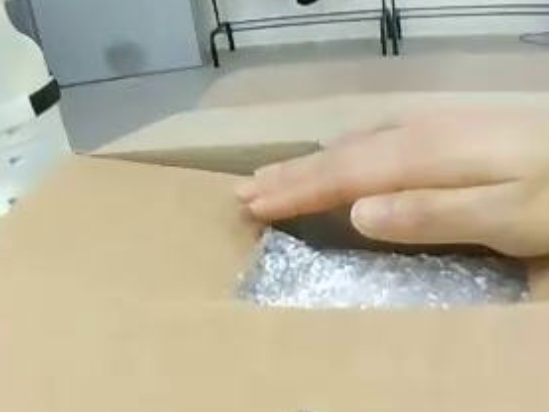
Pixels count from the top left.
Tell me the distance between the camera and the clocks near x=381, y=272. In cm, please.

25.5

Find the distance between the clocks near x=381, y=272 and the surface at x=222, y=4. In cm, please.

400.9

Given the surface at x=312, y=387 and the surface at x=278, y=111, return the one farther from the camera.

surface at x=278, y=111

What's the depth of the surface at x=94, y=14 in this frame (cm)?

403.3

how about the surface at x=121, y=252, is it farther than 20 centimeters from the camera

Yes

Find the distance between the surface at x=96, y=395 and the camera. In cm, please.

18.2

